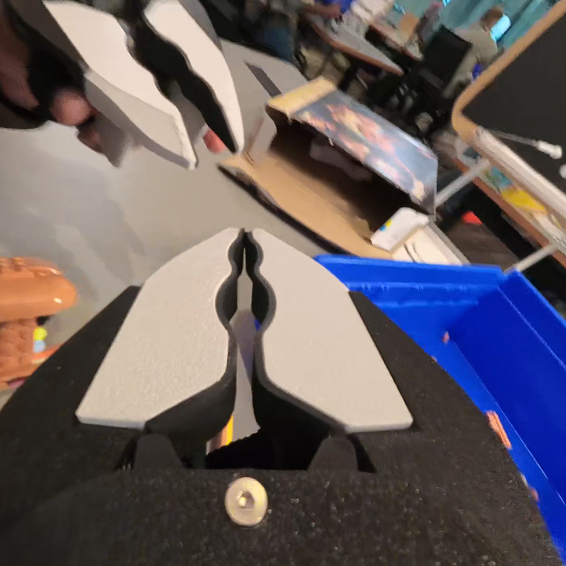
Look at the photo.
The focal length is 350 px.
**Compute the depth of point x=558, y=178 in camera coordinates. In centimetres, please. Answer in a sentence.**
Point x=558, y=178 is at a depth of 46.3 centimetres.

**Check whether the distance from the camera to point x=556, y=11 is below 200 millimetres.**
no

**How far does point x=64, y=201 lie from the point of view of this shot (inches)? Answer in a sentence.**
From where the picture was taken, point x=64, y=201 is about 11.3 inches away.

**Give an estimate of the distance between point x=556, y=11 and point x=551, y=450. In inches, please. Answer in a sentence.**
distance from point x=556, y=11 to point x=551, y=450 is roughly 20.7 inches

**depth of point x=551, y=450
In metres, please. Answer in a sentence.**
The camera is separated from point x=551, y=450 by 0.380 metres.

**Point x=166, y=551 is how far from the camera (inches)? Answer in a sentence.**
In this image, the depth of point x=166, y=551 is roughly 1.8 inches.

